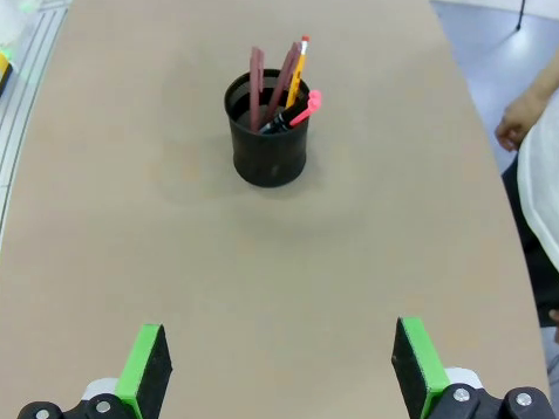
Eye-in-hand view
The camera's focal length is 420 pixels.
### The pens near (285, 77) to the point at (309, 184), how far? No need to be exact.
5 inches.

### From where the camera stands, is the point at (375, 221) or the point at (440, 49) closer?
The point at (375, 221).

### Of the point at (440, 406) and the point at (350, 261), which one is farther from the camera?
The point at (350, 261).

### What's the range from the camera to the pens near (285, 77)? No need to be exact.
16 inches.

### Which lies at a shorter distance from the camera: the point at (309, 184) or the point at (354, 26)?
The point at (309, 184).

### How far is the point at (449, 210) from me, looking through this camera? No need to be exact.
18 inches.

